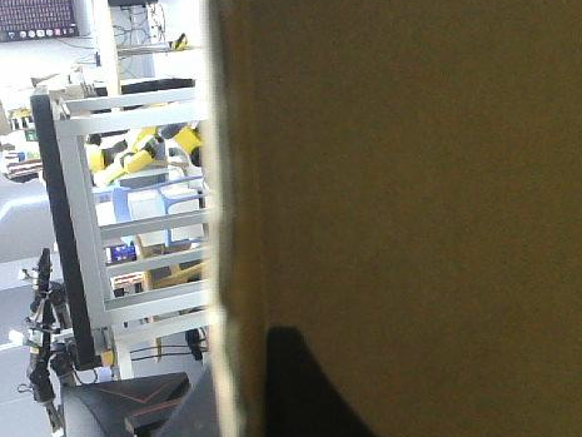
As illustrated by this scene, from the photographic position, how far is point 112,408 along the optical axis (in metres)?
1.53

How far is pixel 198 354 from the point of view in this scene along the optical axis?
7.211ft

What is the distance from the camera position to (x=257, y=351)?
106 mm

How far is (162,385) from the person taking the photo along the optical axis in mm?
1689

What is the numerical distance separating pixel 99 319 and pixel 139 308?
0.16 m

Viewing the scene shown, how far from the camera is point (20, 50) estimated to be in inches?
168.28

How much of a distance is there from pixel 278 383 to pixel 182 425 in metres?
0.02

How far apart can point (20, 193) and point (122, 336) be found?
329.5 cm

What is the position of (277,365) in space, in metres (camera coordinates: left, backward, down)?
(0.002, -0.100, 0.024)

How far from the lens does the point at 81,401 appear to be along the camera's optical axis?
154.7 centimetres

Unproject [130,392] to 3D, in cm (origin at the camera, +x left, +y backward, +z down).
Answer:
(42.2, -161.7, 45.8)

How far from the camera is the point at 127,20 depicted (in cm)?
402.4

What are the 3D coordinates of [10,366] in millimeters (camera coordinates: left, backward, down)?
(1691, -3680, 893)

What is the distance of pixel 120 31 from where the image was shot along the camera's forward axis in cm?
403.1

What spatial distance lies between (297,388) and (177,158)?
146.16 inches

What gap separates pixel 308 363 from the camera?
100 mm
